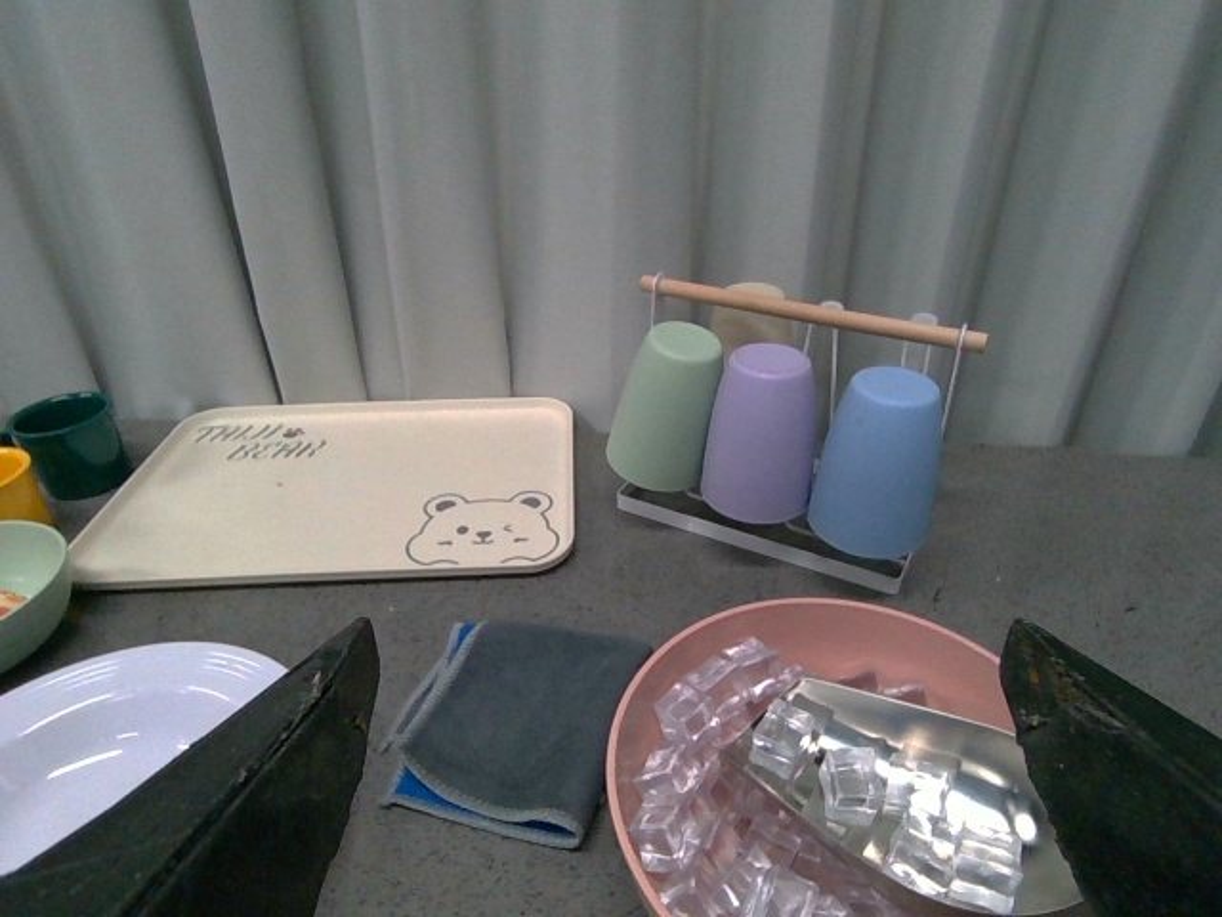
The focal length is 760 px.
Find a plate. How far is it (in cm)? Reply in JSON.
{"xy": [371, 488], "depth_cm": 64.7}
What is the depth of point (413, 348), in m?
0.721
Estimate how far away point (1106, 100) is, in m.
0.592
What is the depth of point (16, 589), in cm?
51.9
